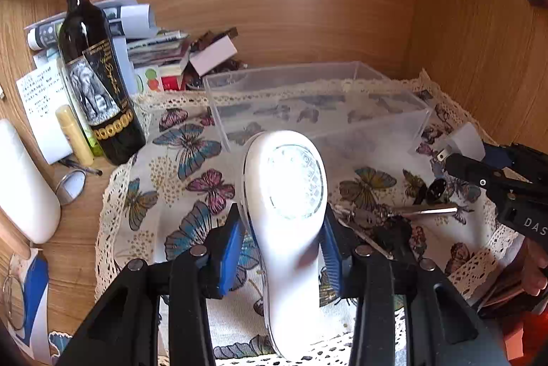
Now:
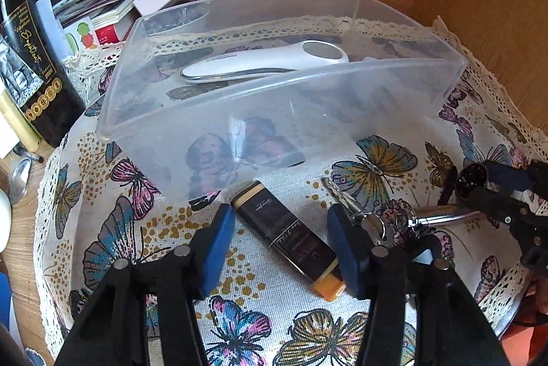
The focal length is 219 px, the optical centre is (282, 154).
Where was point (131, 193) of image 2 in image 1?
[207, 199]
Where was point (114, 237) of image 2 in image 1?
[194, 226]
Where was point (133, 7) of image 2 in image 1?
[188, 63]
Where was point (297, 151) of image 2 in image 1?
hidden
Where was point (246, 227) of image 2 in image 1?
hidden
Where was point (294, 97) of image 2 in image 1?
[321, 142]
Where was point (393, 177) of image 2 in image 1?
[379, 190]
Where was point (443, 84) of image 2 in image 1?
[414, 128]
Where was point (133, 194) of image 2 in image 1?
[209, 200]
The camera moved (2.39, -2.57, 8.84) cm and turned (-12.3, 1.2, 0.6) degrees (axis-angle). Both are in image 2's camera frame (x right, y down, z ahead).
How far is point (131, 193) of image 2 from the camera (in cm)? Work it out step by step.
Same point in image 1: (207, 199)
Lens distortion: too large to triangulate
Depth by eye ≈ 12.2 cm
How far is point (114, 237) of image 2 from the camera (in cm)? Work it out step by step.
Same point in image 1: (194, 226)
Lens distortion: too large to triangulate
Depth by eye ≈ 10.2 cm
